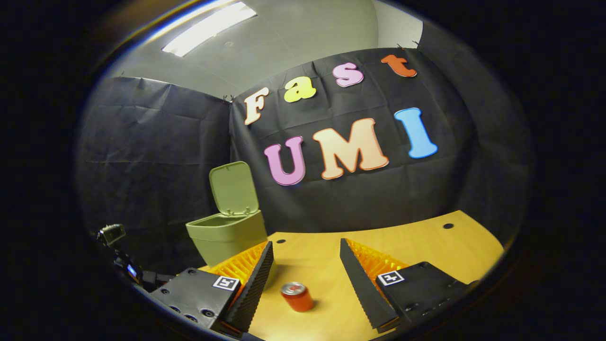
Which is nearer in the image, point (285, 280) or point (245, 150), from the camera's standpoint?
point (285, 280)

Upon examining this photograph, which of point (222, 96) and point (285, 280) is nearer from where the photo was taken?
point (285, 280)

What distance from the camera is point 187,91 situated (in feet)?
2.555

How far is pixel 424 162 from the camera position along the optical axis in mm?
570

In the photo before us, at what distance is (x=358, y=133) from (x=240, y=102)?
1.096 meters

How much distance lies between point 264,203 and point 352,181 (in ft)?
2.080

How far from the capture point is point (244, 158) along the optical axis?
113.1 centimetres

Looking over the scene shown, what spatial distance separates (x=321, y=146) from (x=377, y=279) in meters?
0.829

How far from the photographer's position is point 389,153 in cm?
66.6

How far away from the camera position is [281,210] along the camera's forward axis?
3.339 ft

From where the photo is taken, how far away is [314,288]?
0.371m

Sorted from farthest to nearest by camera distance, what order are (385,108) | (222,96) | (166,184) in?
(222,96), (166,184), (385,108)

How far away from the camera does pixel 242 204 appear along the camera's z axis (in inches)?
18.62

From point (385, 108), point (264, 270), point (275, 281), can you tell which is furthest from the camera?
point (385, 108)

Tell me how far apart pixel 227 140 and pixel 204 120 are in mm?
300

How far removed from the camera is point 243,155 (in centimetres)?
113.4

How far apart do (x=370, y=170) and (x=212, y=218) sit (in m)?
0.726

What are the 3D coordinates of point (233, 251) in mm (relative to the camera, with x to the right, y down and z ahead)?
(-153, 174, 306)

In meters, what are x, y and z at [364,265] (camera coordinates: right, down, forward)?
(0.048, 0.067, 0.093)

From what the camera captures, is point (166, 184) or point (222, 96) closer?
point (166, 184)

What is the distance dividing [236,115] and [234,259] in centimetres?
137.5

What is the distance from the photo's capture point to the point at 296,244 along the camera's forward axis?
0.781 m

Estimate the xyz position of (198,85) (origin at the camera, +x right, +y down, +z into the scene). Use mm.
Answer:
(-1214, -1356, 1187)
